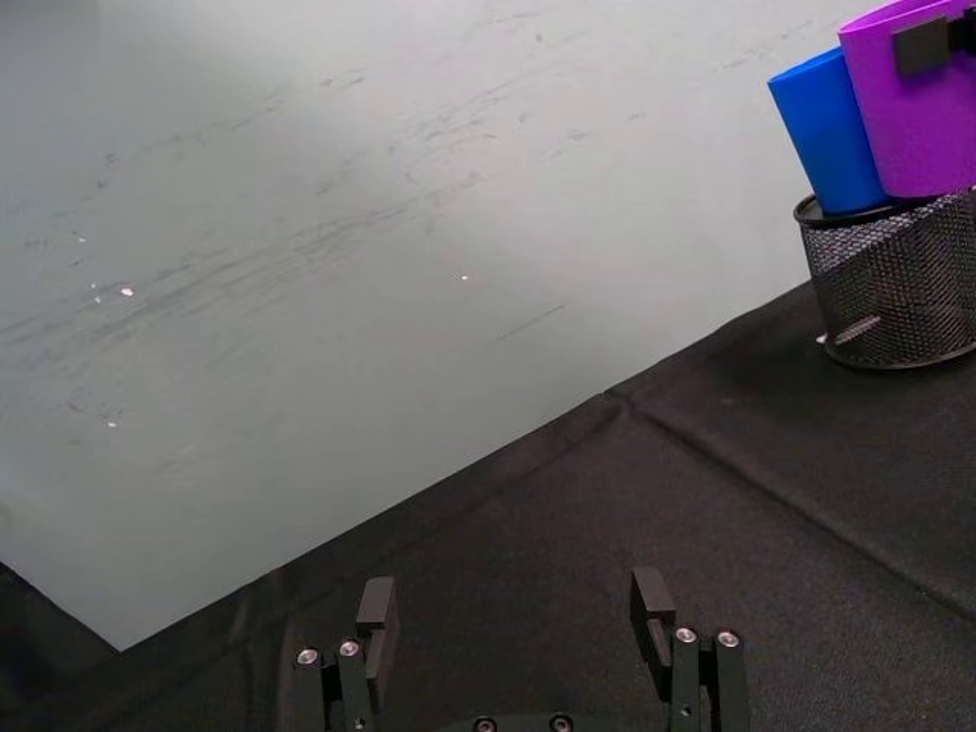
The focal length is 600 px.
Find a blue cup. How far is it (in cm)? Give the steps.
Location: (815, 98)
Edge pixels: (803, 64), (853, 211)
Size in the image = √((853 - 803)² + (211 - 64)²) = 155 px
True size ≈ 8.4 cm
Depth = focal length × true size / size in the image = 600 × 8.4 / 155 = 32.5 cm
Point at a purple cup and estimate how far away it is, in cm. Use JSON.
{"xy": [920, 118], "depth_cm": 28.7}
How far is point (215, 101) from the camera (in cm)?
57.2
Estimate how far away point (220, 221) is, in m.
0.603
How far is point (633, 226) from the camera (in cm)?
76.5
